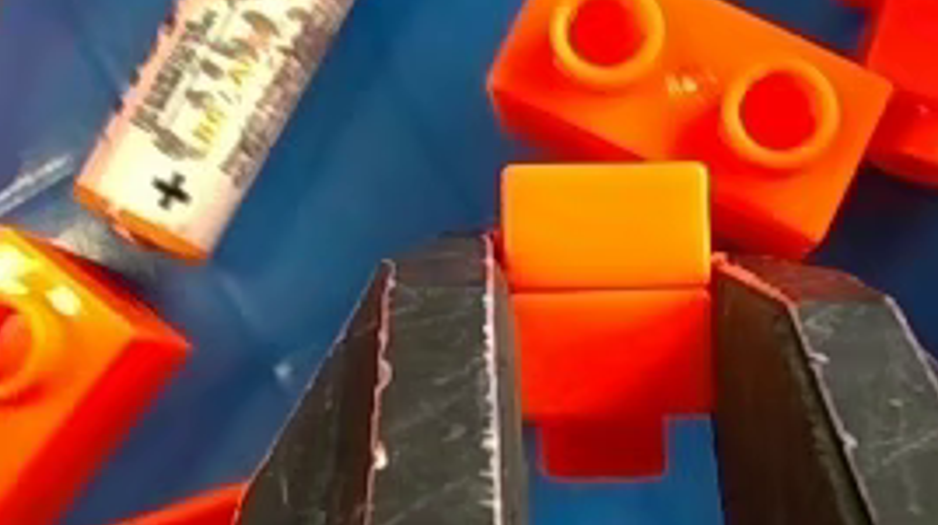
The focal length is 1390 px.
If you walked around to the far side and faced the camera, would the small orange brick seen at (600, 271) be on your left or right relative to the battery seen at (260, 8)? left
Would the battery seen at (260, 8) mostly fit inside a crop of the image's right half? no
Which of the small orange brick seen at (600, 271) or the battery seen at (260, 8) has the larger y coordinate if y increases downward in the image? the small orange brick
